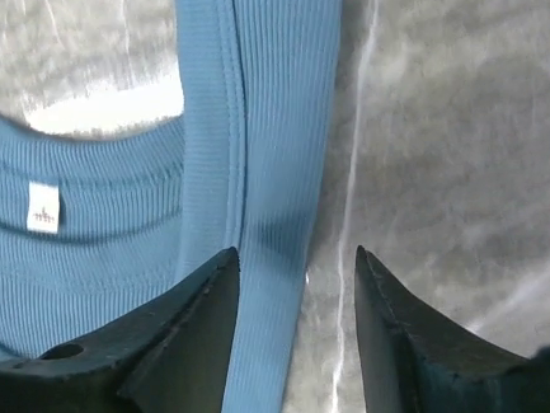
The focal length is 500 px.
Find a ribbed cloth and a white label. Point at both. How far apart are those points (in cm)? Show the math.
Ribbed cloth: at (228, 176), depth ≈ 15.3 cm
White label: at (43, 196), depth ≈ 17.1 cm
Gap across the image ≈ 6.7 cm
Depth gap = 17.1 − 15.3 = 1.8 cm
Total distance = √(gap across the image² + depth gap²) = √(6.7² + 1.8²) = 6.9 cm
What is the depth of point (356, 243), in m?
0.17
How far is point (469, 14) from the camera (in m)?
0.14
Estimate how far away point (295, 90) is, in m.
0.14
